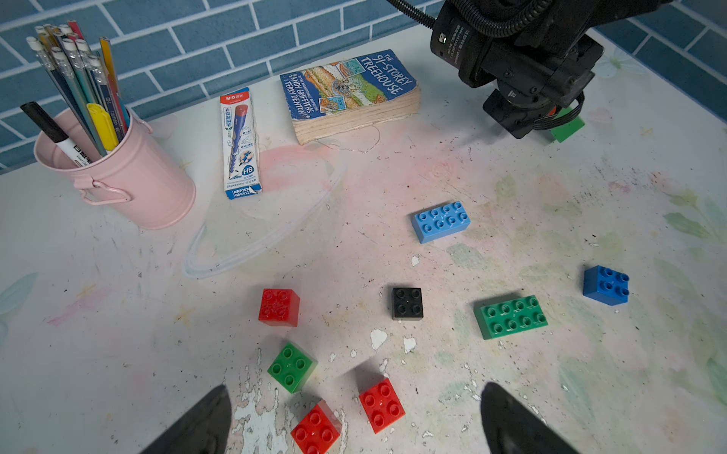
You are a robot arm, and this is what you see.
[INFO] camera range to the red bricks at (382, 405) (centimeters): 23
[INFO] distance from camera to the spot at pixel (493, 402) (centimeters): 8
[INFO] camera depth of the spot at pixel (99, 87) (centimeters): 23
[INFO] Distance (the spot at pixel (345, 221), the red bricks at (382, 405)) (centimeters): 20
[INFO] nearer to lens (the spot at pixel (370, 57) / the spot at pixel (471, 281)): spot at pixel (471, 281)
[INFO] distance the spot at pixel (493, 402) to the spot at pixel (626, 330) (centimeters): 33
[INFO] lens-to-spot at pixel (626, 330) distance (centimeters): 29
[INFO] distance from the spot at pixel (370, 57) to the spot at pixel (373, 227) (centimeters): 29
